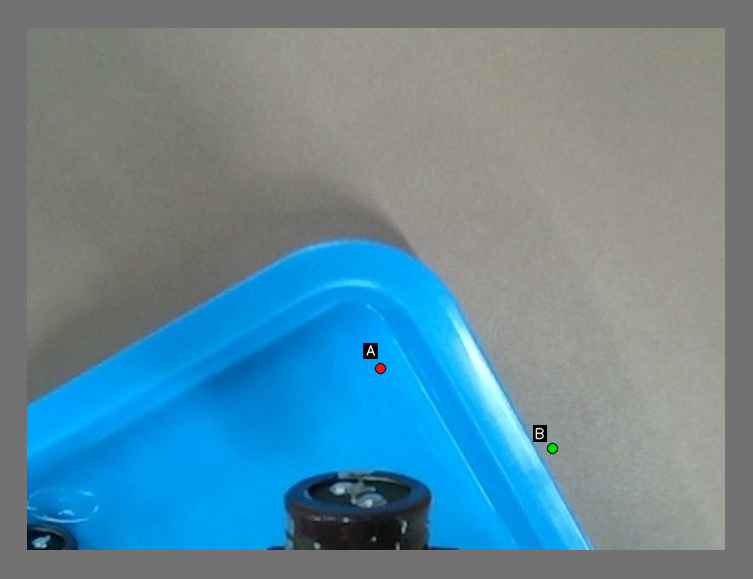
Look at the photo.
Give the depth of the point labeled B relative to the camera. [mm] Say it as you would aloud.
Two hundred fifty-four millimetres
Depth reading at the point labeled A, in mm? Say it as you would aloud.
Two hundred forty-six millimetres
